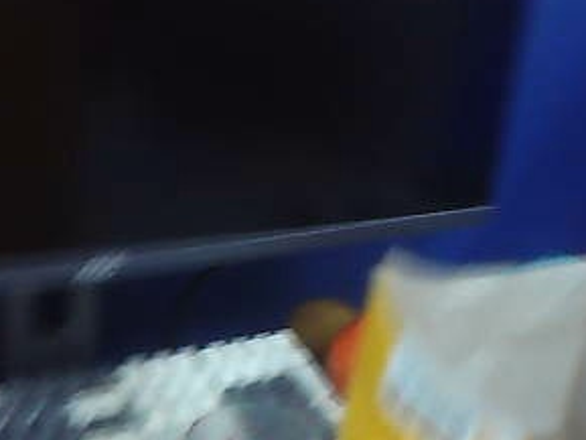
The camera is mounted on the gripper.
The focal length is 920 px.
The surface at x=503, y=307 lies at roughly 0.308 metres from the camera.
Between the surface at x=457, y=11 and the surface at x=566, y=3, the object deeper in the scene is the surface at x=566, y=3.
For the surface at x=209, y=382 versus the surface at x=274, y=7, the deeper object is the surface at x=209, y=382.
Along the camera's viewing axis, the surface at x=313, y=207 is 0.623 metres out.
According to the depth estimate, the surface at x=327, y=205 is 0.628 metres from the camera.
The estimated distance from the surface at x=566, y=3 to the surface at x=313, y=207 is 0.374 metres.
